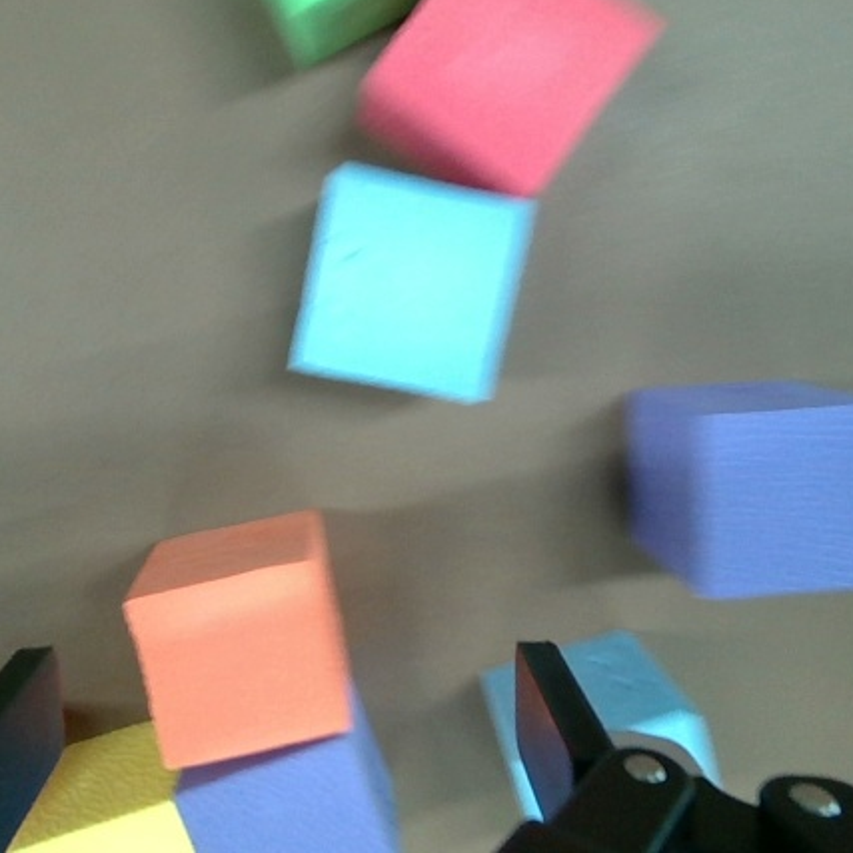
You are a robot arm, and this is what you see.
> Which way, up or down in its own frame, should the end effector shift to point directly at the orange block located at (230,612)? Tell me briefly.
The gripper should go down.
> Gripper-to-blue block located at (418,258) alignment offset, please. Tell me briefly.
Just 3.5 centimeters to the right and 8.7 centimeters up.
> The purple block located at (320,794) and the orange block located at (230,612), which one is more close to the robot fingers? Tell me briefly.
Nearer: the orange block
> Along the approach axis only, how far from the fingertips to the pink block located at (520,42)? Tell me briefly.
7.8 centimeters or so.
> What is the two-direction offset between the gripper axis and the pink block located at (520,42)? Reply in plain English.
6.4 centimeters to the right and 14.9 centimeters up to line up with the pink block located at (520,42).
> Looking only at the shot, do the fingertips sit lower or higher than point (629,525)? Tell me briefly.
The fingertips are lower in the shot.
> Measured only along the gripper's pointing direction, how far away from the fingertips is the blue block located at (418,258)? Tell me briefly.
7.9 centimeters from the fingertips.
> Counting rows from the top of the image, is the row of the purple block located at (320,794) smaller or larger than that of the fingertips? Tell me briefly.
The row number is larger for the purple block located at (320,794).
